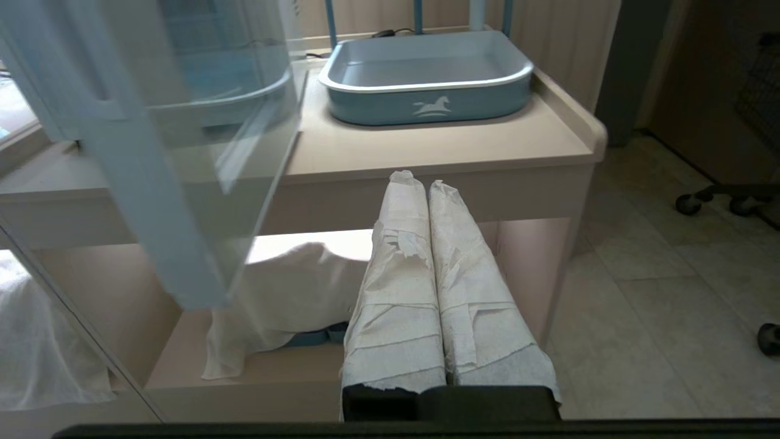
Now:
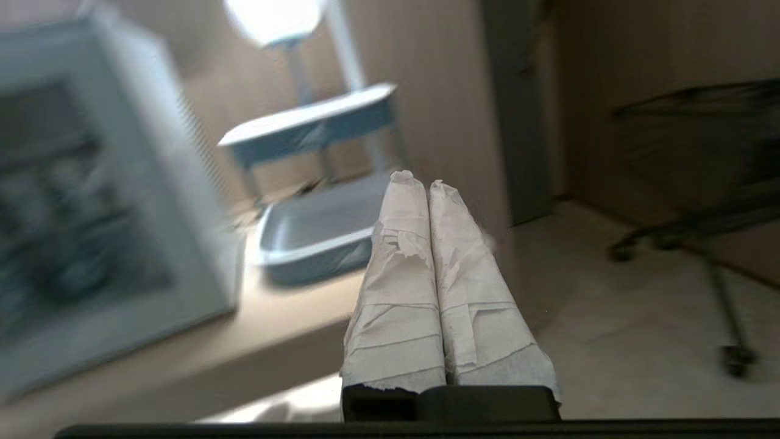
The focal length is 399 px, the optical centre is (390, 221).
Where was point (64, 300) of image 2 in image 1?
hidden
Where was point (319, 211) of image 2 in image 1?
[396, 59]
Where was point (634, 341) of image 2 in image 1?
[670, 293]
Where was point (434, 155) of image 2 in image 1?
[536, 32]
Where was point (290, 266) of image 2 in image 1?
[359, 102]
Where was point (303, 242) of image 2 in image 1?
[375, 82]
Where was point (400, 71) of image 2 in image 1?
out of view
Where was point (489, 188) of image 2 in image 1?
[583, 90]
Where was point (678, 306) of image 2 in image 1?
[731, 274]
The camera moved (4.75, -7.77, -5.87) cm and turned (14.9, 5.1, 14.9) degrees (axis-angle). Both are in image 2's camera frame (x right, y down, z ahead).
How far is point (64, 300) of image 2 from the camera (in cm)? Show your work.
Match in image 1: hidden, so can't triangulate
Depth by eye ≈ 56.7 cm
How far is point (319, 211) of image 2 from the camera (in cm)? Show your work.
Match in image 1: (396, 59)
Lens distortion: small
With the camera's turn undone = (396, 59) rotated by (-14.9, -5.1, -14.9) degrees = (335, 177)
Disparity in y = 177 − 211 = -34 px
Pixels from centre = 177 − 221 = -44 px
Depth = (focal length × move down − pixels from centre × move ahead) / disparity = (399 × (-7.77) − (-44) × (-5.87)) / (-34) = (-3100.23 − 258.28) / (-34) = -3358.51 / (-34) = 98.8 cm
